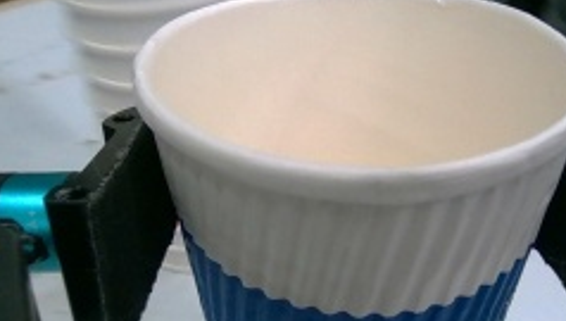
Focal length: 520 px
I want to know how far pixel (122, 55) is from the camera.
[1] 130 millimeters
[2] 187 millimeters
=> 2
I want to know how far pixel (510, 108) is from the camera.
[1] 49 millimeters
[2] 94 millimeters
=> 2
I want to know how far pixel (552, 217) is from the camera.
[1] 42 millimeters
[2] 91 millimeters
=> 2
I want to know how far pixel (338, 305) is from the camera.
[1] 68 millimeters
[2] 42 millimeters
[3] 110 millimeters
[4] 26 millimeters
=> 1
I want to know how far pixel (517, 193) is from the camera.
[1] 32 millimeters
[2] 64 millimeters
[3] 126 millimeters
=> 2
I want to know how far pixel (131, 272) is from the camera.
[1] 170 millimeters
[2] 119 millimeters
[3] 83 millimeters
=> 3
